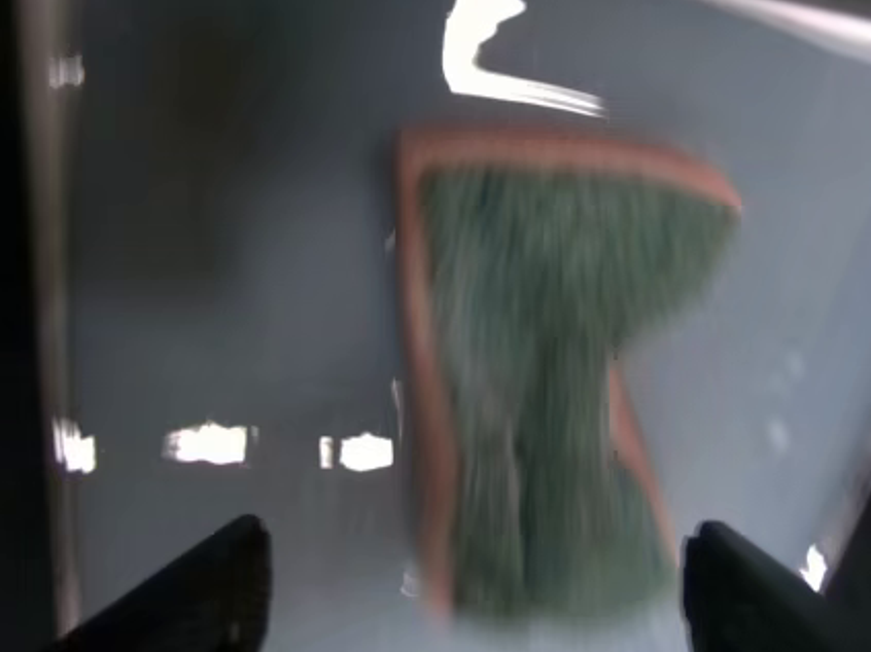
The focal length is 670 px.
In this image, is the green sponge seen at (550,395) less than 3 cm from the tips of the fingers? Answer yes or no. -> No
